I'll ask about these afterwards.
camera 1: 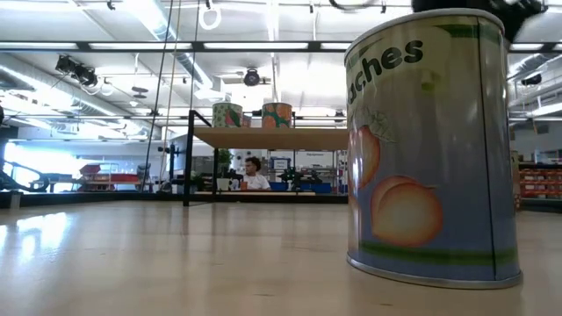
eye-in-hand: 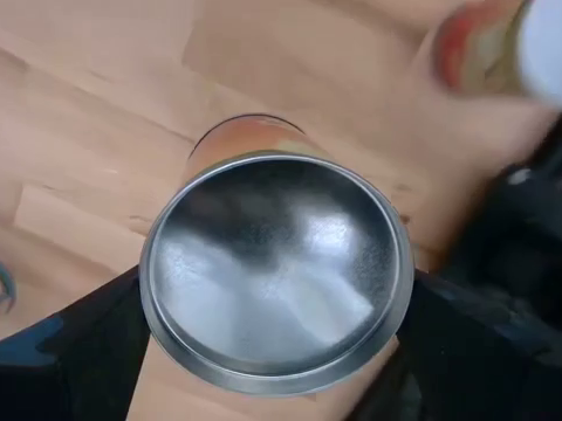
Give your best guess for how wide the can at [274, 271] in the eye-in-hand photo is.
It's about 64 millimeters across.

